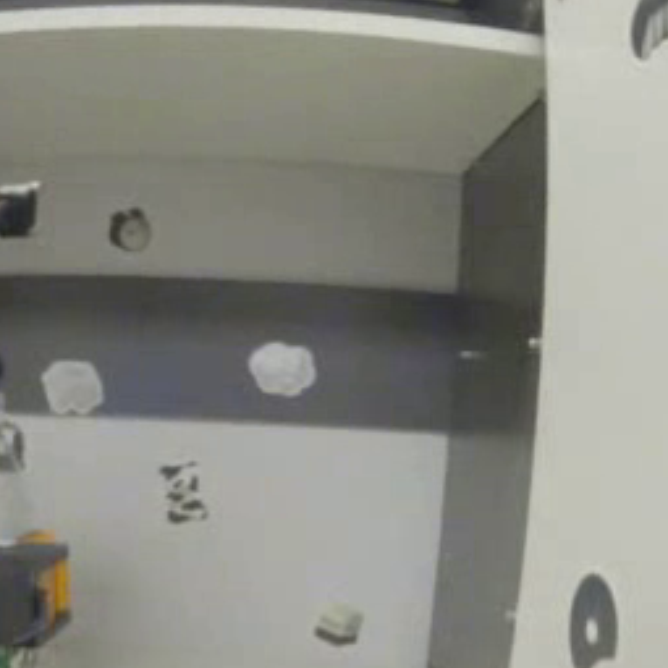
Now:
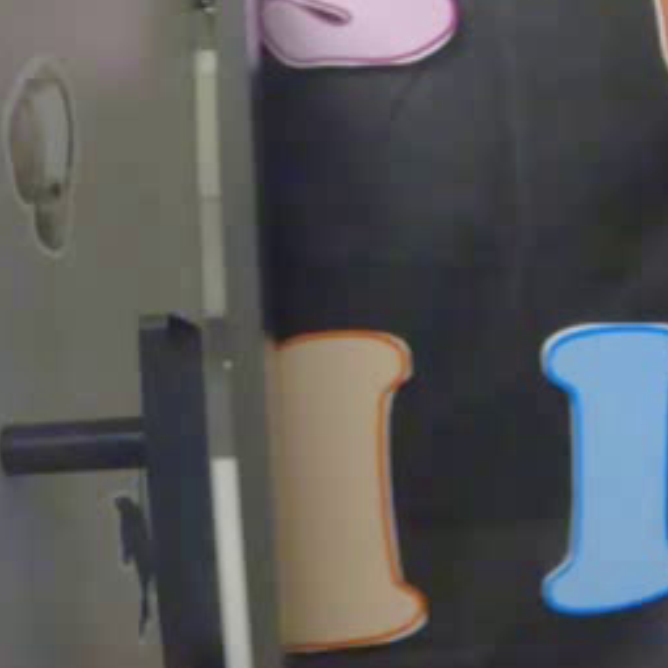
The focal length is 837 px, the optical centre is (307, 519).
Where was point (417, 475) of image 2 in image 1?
hidden
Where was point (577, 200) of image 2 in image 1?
out of view
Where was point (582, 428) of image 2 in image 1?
out of view
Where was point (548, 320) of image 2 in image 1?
out of view
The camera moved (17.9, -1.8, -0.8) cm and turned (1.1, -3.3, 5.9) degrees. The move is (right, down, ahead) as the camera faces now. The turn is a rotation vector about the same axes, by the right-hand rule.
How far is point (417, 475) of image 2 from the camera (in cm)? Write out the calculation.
Match in image 1: hidden, so can't triangulate
Depth ≈ 74.7 cm
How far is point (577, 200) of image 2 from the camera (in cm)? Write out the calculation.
Match in image 1: out of view, so can't triangulate
Depth ≈ 69.0 cm
